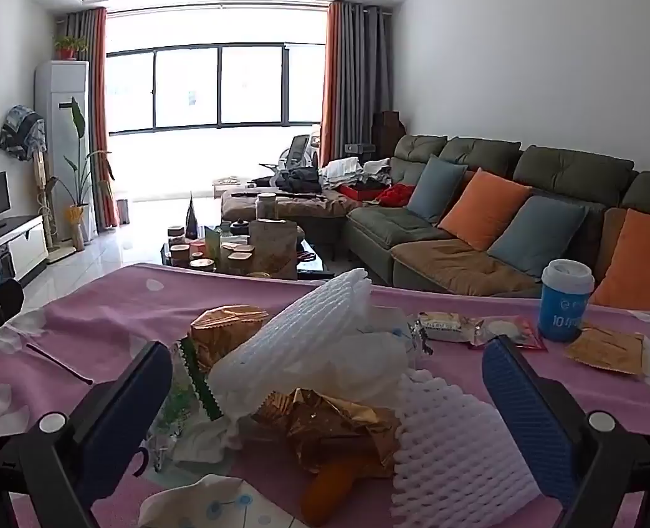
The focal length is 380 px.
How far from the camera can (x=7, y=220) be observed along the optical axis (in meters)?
2.115

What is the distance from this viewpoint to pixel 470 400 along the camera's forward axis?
20.7 centimetres

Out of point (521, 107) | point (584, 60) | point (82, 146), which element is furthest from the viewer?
point (82, 146)

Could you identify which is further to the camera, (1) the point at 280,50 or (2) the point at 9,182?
(1) the point at 280,50

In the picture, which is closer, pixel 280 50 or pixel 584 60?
pixel 584 60

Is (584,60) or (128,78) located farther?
(128,78)

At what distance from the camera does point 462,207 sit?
6.237 ft

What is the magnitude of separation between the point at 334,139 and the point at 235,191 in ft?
4.181

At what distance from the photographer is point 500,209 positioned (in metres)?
1.663

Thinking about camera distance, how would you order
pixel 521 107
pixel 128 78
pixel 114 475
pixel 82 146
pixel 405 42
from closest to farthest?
pixel 114 475 → pixel 521 107 → pixel 82 146 → pixel 405 42 → pixel 128 78

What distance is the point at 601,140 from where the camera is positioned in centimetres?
139.8

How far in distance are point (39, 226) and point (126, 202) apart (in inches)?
54.12

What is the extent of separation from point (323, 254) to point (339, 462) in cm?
244.6

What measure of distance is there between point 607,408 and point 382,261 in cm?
173.0

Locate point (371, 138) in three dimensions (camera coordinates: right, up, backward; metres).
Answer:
(0.480, 1.283, -3.758)

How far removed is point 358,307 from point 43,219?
10.859 ft

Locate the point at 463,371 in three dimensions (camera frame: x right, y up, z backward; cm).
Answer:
(11.9, -9.4, -30.8)

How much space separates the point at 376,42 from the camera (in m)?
3.486

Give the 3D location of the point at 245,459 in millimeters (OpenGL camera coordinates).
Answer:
(-50, -125, -217)

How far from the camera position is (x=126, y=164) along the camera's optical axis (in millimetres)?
4438

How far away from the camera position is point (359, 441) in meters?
0.201

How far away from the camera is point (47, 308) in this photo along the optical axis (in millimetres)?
359

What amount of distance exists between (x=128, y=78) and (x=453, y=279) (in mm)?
4882
